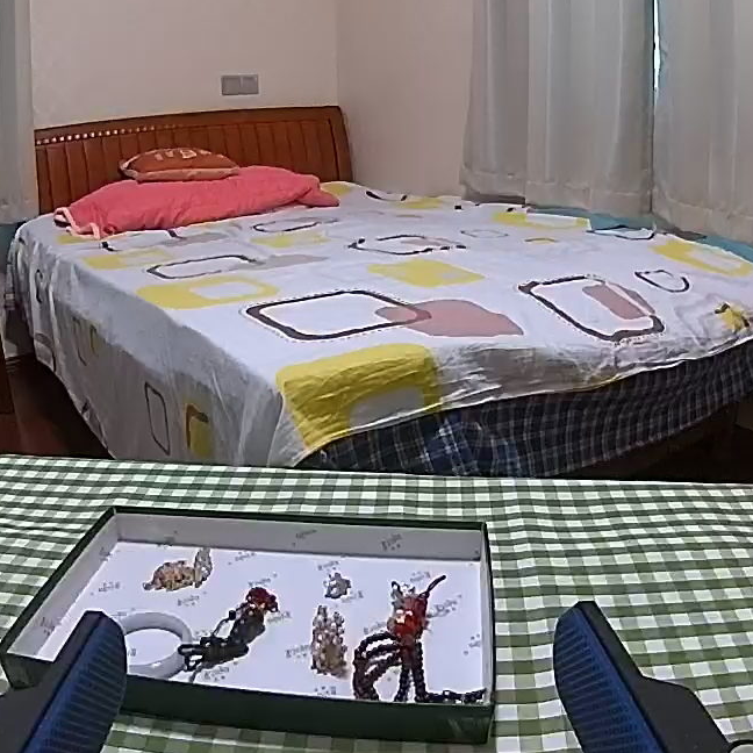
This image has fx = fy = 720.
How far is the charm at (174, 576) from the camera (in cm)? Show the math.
Physical size ≈ 5.9 cm
Endpoints: (146, 589), (211, 561)
Apparent size = √((211 - 146)² + (589 - 561)²) = 71 px
Depth = focal length × physical size / apparent size = 720 × 5.9 / 71 = 59.8 cm
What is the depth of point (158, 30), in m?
2.485
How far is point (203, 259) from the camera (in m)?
1.527
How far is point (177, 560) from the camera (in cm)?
59.1
